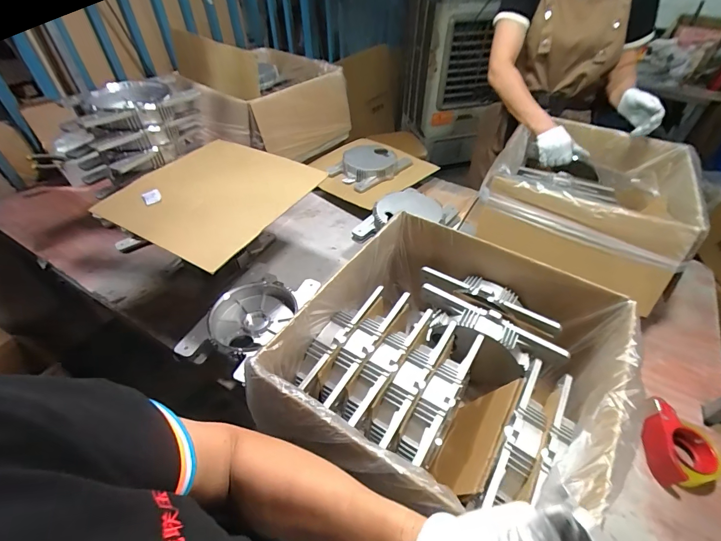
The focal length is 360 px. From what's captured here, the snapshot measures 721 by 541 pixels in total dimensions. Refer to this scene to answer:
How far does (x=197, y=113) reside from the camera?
2.997 ft

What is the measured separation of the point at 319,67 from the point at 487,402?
1241 millimetres

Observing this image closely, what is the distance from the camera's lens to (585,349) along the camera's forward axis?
59.9 centimetres

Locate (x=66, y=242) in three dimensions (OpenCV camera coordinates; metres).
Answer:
(-0.837, -0.078, 1.057)

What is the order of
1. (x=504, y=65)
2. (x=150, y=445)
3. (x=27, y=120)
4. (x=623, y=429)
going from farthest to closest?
(x=27, y=120) > (x=504, y=65) > (x=623, y=429) > (x=150, y=445)

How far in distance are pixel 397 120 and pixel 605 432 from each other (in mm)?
2495

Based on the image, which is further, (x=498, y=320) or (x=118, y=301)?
(x=118, y=301)

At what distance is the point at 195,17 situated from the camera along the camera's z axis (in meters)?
1.101

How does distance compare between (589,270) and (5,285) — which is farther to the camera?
(5,285)

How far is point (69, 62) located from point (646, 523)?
5.763ft

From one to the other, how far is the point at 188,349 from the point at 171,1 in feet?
3.528

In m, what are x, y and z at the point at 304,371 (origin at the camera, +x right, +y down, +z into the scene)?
(-0.095, 0.172, 0.608)

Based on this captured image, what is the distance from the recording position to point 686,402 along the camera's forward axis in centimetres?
71.8

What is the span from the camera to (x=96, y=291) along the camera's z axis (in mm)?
912

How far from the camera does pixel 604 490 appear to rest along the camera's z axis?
1.173 ft

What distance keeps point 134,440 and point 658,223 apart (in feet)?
2.885

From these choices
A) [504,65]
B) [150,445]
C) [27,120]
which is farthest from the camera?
[27,120]

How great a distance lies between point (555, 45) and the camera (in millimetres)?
971

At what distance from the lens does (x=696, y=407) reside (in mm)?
709

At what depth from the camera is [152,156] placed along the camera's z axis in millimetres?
862

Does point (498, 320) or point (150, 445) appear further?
point (498, 320)

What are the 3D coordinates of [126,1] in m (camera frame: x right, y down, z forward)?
(-0.687, -0.792, 1.095)

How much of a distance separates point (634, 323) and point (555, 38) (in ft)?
2.772
